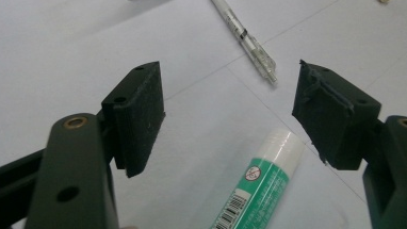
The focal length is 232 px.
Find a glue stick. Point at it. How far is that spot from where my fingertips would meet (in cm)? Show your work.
Where the fingertips would meet: at (224, 91), depth ≈ 10.8 cm
Glue stick: at (258, 185), depth ≈ 12.7 cm
Forward = object depth - fingertip depth = 12.7 - 10.8 = 1.9 cm
Right of the fingertips ≈ 2.0 cm
Down from the fingertips ≈ 5.1 cm
Total distance = sqrt(forward^2 + right^2 + down^2) = sqrt(1.9^2 + 2.0^2 + 5.1^2) = 5.8 cm
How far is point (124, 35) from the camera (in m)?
0.222
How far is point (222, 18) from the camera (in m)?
0.242
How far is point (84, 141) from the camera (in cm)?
6.7
